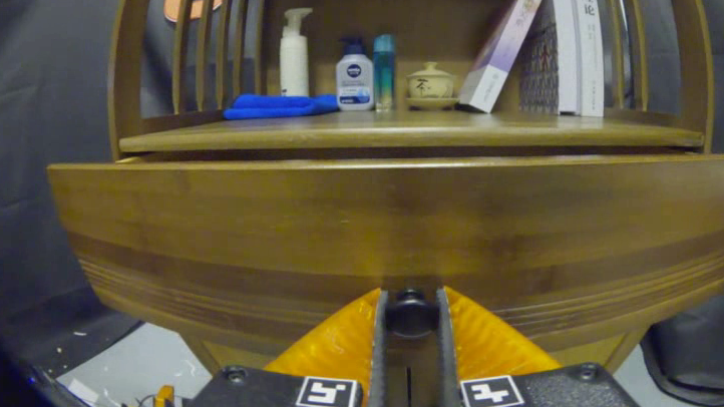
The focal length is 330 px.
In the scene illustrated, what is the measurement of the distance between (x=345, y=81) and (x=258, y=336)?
45.1cm

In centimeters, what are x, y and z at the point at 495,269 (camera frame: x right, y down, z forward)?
(6.6, 3.9, 15.3)

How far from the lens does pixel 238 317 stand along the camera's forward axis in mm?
187

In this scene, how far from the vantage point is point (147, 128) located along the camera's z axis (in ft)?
0.93

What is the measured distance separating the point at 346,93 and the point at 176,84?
0.28 meters

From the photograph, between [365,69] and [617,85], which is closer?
[617,85]

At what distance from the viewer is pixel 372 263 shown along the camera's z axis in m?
0.16

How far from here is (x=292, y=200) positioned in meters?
0.15

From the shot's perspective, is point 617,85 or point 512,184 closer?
point 512,184

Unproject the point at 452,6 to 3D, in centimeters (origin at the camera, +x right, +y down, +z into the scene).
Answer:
(14.7, -39.5, 46.0)

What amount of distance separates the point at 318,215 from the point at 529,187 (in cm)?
10.0

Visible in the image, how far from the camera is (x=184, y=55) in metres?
0.32

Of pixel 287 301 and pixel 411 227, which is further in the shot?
pixel 287 301

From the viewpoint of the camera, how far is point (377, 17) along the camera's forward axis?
1.600 feet

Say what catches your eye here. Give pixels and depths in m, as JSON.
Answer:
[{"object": "small lidded pot", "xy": [430, 84], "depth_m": 0.449}, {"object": "slim teal bottle", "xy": [384, 70], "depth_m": 0.494}, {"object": "white pump bottle", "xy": [295, 53], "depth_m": 0.455}, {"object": "folded blue cloth", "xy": [280, 106], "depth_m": 0.423}, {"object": "wooden drawer", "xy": [404, 231], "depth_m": 0.152}]

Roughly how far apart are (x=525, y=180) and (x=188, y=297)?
21.8cm

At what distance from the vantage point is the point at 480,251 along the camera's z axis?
0.493ft

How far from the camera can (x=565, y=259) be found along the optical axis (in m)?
0.15
